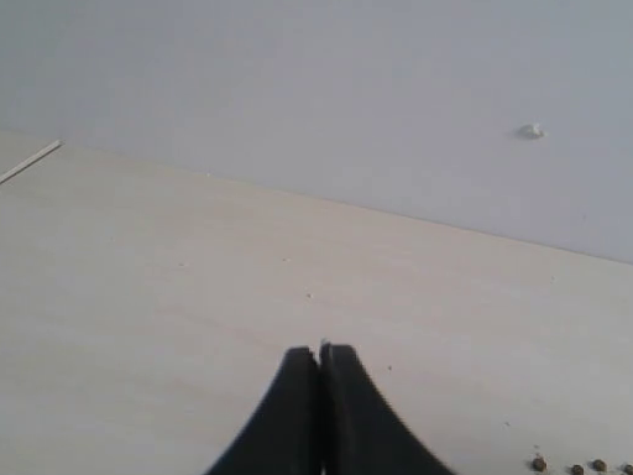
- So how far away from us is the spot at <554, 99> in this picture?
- Seen from the camera, the spot at <554, 99> lies at a depth of 0.613 meters.
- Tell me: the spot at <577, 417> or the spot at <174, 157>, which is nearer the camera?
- Comparing the spot at <577, 417> and the spot at <174, 157>, the smaller distance from the camera belongs to the spot at <577, 417>.
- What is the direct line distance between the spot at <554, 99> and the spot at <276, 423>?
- The spot at <554, 99> and the spot at <276, 423> are 0.602 meters apart.
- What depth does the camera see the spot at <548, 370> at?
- The z-distance from the camera to the spot at <548, 370> is 0.487 meters.
